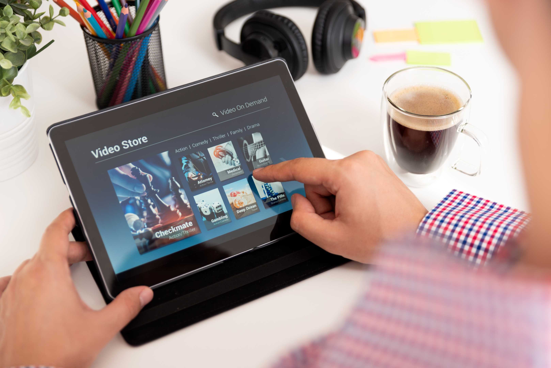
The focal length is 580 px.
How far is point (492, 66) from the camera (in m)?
0.70
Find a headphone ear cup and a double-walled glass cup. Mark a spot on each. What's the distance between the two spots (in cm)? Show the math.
Headphone ear cup: at (278, 39), depth ≈ 63.6 cm
Double-walled glass cup: at (428, 132), depth ≈ 54.0 cm
Difference across the image ≈ 17.9 cm
Depth difference = 63.6 - 54.0 = 9.6 cm
Straight-line distance = √(difference across the image² + depth difference²) = √(17.9² + 9.6²) = 20.3 cm
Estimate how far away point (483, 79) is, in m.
0.68
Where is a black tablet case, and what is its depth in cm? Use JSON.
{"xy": [224, 286], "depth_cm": 48.5}
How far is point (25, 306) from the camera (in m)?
0.43
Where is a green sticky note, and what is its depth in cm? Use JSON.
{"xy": [448, 32], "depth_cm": 74.5}
